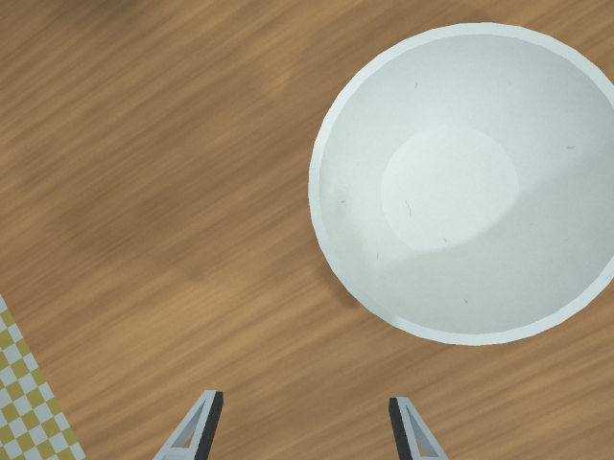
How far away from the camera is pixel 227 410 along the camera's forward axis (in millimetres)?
151

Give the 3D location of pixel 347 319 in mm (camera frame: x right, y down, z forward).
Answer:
(15, 32, 144)

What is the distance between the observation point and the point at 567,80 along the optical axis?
0.108m

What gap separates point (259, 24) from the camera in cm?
14.6

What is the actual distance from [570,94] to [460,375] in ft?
0.307

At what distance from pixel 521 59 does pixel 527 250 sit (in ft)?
0.184

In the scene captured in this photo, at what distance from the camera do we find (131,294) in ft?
0.512

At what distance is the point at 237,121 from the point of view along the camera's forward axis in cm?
14.8

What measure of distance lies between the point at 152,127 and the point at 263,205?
0.173 ft

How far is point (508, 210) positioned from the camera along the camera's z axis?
13.1 cm

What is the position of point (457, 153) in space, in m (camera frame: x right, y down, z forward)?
(0.050, -0.025, 0.133)

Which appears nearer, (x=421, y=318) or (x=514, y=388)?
(x=421, y=318)

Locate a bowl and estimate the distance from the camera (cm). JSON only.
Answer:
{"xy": [469, 184], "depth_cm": 13.3}

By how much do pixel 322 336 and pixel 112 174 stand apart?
0.332 ft

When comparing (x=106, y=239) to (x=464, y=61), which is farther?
(x=106, y=239)

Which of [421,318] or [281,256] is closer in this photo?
[421,318]

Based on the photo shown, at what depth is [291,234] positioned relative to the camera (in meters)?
0.146

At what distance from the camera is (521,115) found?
0.124 m
